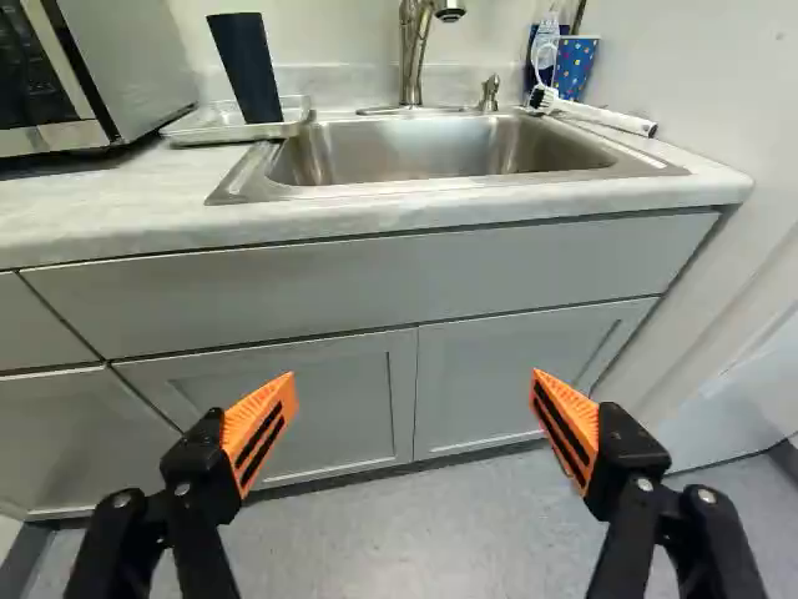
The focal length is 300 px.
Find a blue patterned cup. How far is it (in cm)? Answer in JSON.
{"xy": [574, 65], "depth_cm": 65.3}
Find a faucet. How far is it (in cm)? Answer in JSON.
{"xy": [414, 56], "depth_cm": 62.4}
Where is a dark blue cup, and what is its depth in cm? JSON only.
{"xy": [246, 69], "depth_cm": 50.6}
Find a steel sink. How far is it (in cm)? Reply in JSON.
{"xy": [424, 152], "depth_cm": 74.2}
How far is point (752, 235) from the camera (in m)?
0.44
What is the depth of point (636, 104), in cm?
58.1
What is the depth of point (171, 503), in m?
0.10
